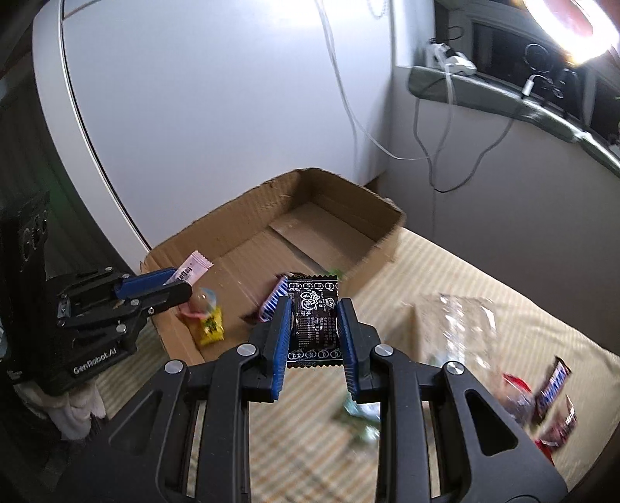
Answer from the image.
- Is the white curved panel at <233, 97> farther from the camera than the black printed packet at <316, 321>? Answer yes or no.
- Yes.
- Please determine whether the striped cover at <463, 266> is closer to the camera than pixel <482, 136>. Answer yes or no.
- Yes.
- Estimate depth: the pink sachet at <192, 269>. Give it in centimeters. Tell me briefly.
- The depth of the pink sachet at <192, 269> is 17.9 cm.
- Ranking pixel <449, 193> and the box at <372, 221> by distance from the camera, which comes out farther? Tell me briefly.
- Given pixel <449, 193> and the box at <372, 221>, the farther one from the lens is pixel <449, 193>.
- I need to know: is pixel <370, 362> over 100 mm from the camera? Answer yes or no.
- No.
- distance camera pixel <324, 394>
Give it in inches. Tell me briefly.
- Seen from the camera, pixel <324, 394> lies at a depth of 7.0 in.
